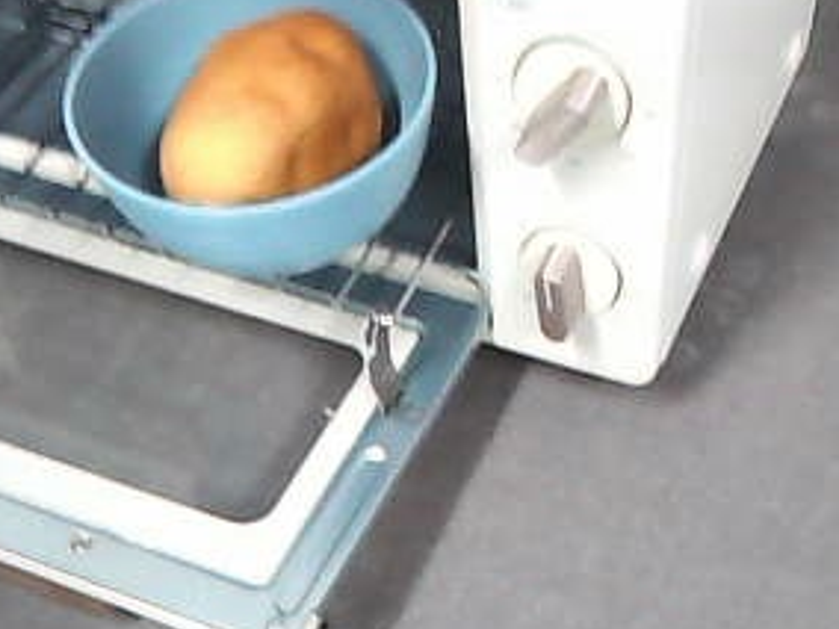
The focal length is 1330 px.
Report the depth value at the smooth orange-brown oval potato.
~41.2 cm.
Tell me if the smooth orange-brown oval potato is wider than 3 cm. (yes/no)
Yes.
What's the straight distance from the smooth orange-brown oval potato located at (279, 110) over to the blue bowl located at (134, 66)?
~7.4 cm.
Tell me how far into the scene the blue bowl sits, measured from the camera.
~45.4 cm.
